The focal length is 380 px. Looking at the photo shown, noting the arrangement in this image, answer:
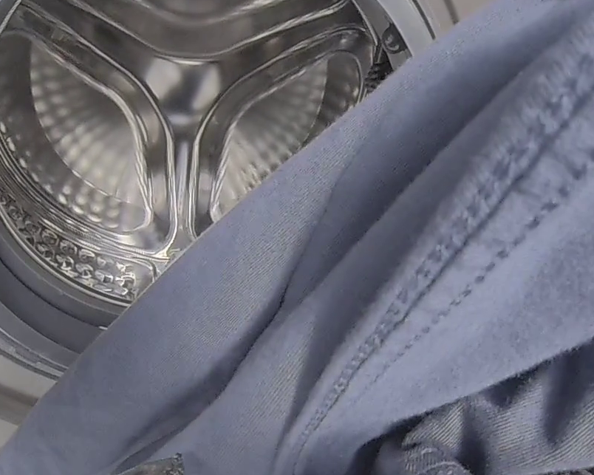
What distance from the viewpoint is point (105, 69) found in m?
0.401

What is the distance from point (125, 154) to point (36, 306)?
10.44 inches

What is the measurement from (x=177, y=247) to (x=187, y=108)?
8.09 inches

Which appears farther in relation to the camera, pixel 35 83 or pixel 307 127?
pixel 307 127

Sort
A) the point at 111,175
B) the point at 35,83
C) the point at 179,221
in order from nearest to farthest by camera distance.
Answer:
the point at 35,83 < the point at 111,175 < the point at 179,221

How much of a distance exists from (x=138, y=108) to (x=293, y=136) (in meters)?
0.206

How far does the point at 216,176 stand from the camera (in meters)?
0.516

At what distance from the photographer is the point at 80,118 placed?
0.423 m

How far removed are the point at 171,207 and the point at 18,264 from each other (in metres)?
0.280

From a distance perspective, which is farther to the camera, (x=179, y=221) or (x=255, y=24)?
(x=179, y=221)

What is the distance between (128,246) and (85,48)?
255 mm

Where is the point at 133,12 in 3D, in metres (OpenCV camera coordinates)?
(-0.181, -0.242, 0.373)

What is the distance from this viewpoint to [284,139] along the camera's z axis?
526 mm

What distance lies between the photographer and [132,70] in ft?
1.341

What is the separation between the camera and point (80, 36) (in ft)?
1.223

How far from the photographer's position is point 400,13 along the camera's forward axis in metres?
0.179

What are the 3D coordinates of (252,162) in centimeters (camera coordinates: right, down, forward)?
(-6.2, -10.2, 52.5)

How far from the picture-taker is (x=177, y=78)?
0.426 metres

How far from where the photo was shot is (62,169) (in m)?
0.434

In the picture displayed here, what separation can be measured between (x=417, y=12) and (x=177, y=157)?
0.368 metres

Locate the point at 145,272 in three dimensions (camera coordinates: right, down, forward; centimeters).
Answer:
(-21.3, 4.7, 52.5)

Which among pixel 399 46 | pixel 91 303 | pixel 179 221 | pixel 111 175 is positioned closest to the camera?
pixel 399 46
